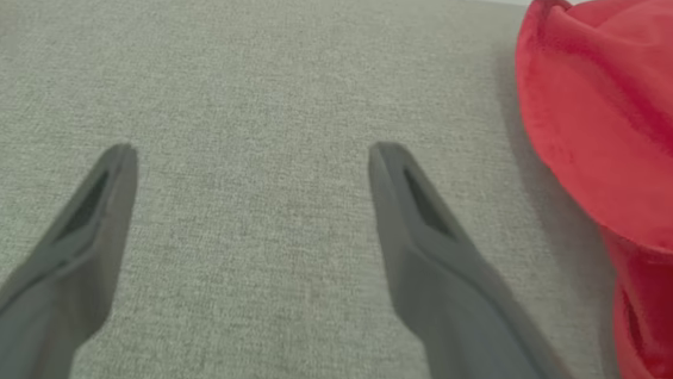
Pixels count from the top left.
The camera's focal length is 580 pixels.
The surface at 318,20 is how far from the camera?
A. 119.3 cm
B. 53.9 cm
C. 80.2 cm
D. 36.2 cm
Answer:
D
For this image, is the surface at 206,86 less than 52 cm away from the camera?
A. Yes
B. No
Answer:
A
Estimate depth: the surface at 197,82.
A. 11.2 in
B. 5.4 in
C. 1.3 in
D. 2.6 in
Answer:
A
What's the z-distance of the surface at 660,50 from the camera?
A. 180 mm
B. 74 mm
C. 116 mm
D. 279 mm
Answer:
D
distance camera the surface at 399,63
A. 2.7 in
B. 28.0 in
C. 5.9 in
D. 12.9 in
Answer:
D
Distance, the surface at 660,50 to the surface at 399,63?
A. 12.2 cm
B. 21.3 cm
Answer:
A
